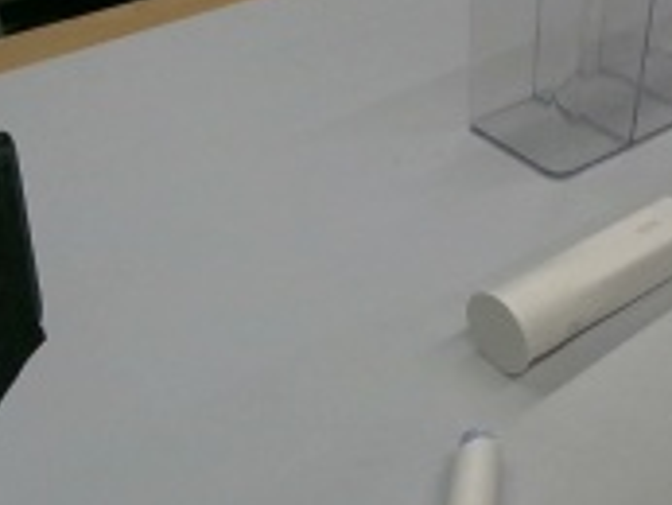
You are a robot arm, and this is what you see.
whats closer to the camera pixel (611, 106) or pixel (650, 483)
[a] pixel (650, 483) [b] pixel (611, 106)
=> a
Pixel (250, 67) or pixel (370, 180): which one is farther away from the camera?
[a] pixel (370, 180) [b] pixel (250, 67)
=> b
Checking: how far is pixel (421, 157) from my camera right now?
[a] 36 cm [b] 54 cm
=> a
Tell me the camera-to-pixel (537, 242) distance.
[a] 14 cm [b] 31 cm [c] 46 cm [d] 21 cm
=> b
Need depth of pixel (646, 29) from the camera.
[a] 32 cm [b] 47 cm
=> a
